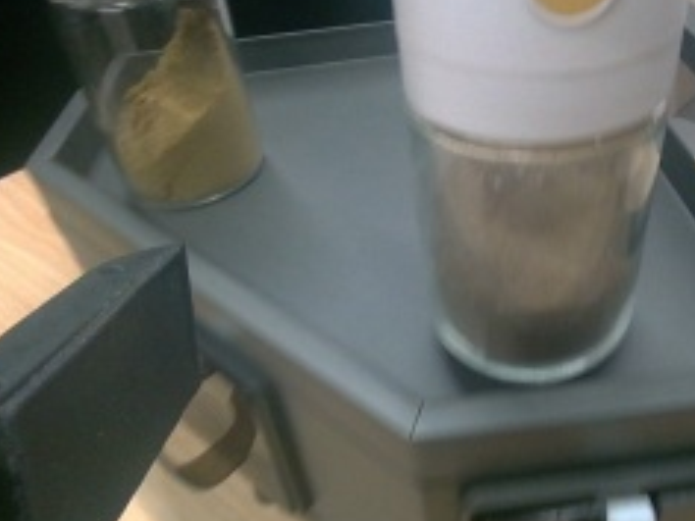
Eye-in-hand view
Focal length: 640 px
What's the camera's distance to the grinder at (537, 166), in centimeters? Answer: 11.9 cm
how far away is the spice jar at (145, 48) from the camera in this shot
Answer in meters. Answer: 0.218 m
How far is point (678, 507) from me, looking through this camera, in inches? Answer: 5.8 in
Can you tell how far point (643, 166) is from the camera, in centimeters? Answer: 12.6 cm
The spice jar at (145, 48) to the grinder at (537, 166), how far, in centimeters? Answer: 15.2 cm
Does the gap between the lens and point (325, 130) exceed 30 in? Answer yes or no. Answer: no
